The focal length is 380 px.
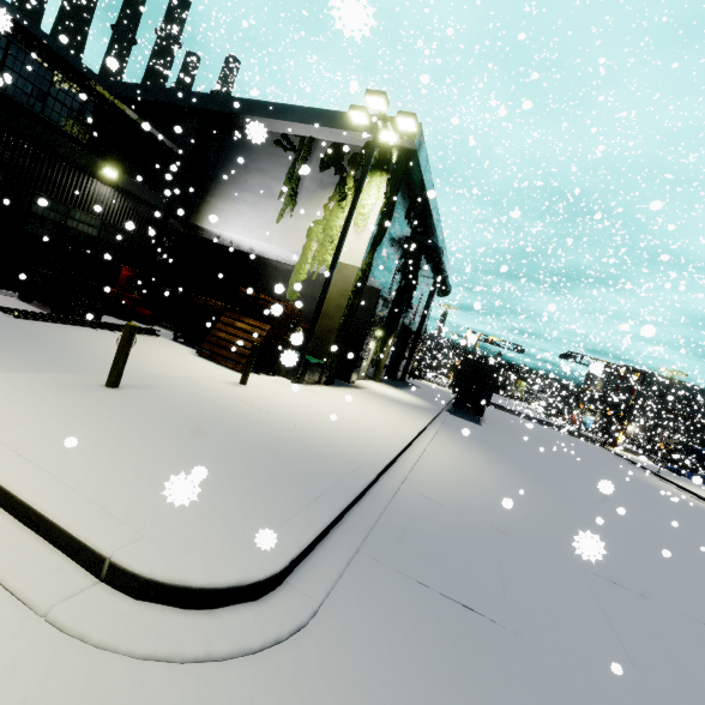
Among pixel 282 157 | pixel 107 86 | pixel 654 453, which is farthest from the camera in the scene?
pixel 654 453

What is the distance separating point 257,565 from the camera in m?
3.39

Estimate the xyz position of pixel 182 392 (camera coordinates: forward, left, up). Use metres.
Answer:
(7.86, 3.48, -0.81)

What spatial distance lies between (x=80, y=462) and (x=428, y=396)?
25135mm

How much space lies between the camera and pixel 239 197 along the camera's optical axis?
57.6 feet

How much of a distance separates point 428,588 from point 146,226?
17.8 m

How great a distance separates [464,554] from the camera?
5610mm

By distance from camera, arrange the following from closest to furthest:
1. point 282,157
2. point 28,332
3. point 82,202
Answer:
1. point 28,332
2. point 82,202
3. point 282,157

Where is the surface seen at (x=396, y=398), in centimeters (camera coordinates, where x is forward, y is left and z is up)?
(1953, -222, -231)

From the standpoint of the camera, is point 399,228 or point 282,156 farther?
point 399,228

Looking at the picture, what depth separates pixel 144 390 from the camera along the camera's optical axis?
7174 millimetres

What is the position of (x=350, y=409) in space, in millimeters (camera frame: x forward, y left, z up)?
(12344, 60, -1808)

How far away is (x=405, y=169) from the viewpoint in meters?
15.7

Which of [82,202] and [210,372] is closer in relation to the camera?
[210,372]

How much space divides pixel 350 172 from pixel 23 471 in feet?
48.7

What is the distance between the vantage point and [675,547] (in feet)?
33.5

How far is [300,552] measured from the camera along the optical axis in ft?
12.6

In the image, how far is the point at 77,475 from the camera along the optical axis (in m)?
3.80

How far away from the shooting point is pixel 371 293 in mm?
19028

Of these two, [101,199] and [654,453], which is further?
[654,453]

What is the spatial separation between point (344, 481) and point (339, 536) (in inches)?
50.4

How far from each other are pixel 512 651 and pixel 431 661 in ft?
3.50

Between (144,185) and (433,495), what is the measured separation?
1646 centimetres
